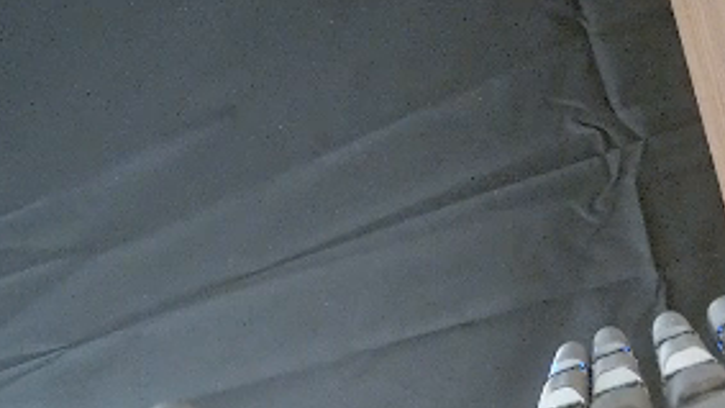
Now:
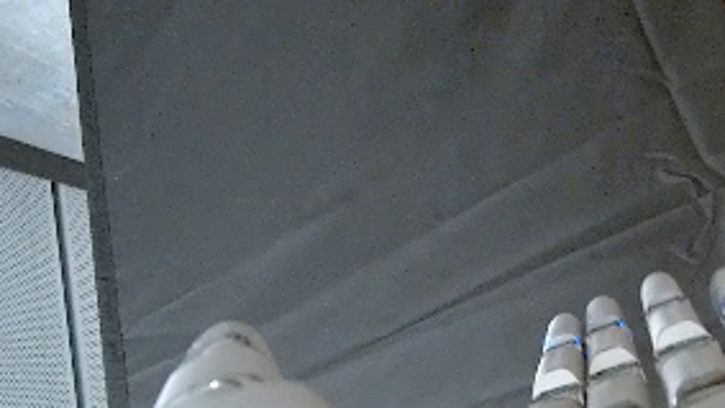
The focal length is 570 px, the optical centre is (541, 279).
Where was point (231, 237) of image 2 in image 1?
[86, 143]
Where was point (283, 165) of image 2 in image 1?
[151, 66]
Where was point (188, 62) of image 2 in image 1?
out of view
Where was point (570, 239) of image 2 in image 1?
[466, 184]
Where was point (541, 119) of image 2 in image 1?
[447, 47]
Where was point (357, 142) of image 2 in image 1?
[239, 49]
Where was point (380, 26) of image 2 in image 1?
out of view
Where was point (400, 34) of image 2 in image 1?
out of view
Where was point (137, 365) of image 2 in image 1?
out of view
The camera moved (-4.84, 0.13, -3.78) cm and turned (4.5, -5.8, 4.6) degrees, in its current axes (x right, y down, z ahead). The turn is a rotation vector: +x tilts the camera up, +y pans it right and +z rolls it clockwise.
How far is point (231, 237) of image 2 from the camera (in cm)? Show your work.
Same point in image 1: (86, 143)
Lens distortion: small, but non-square pixels can throw off triangulation
Estimated depth ≈ 70.7 cm
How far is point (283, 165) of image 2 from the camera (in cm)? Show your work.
Same point in image 1: (151, 66)
Lens distortion: small, but non-square pixels can throw off triangulation
Estimated depth ≈ 70.3 cm
